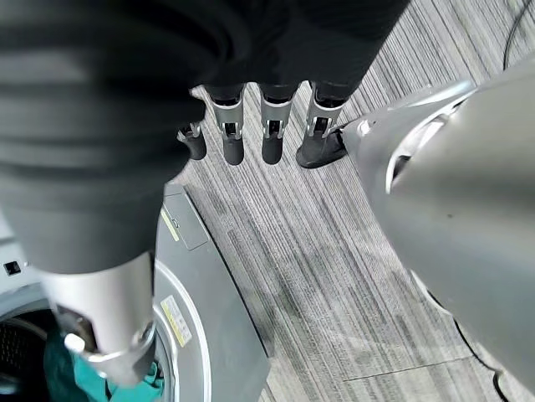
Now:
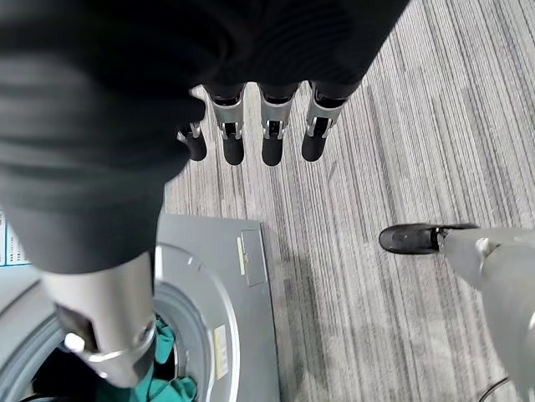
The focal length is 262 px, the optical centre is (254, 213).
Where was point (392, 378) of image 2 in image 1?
[347, 278]
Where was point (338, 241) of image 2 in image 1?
[264, 174]
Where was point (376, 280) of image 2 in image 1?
[307, 196]
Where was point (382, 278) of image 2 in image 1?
[312, 193]
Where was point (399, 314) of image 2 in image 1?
[336, 219]
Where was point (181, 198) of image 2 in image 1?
hidden
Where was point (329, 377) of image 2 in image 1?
[296, 300]
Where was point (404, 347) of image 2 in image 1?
[349, 247]
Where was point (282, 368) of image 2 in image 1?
[254, 312]
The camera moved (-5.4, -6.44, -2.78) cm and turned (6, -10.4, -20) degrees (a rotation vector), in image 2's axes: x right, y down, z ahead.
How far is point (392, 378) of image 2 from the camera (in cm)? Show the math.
Match in image 1: (347, 278)
Lens distortion: small
With the camera's turn undone = (347, 278) rotated by (-6, 10.4, 20) degrees = (371, 355)
Shift in y = 355 − 378 = -23 px
Pixels from centre = 355 − 213 = 142 px
Depth = (focal length × move down − pixels from centre × move ahead) / shift = (262 × (-6.44) − 142 × (-2.78)) / (-23) = (-1687.28 − (-394.76)) / (-23) = -1292.52 / (-23) = 56.2 cm
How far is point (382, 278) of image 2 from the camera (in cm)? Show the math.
Match in image 1: (312, 193)
Lens distortion: small
With the camera's turn undone = (312, 193) rotated by (-6, 10.4, 20) degrees = (363, 251)
Shift in y = 251 − 278 = -27 px
Pixels from centre = 251 − 213 = 38 px
Depth = (focal length × move down − pixels from centre × move ahead) / shift = (262 × (-6.44) − 38 × (-2.78)) / (-27) = (-1687.28 − (-105.64)) / (-27) = -1581.64 / (-27) = 58.6 cm
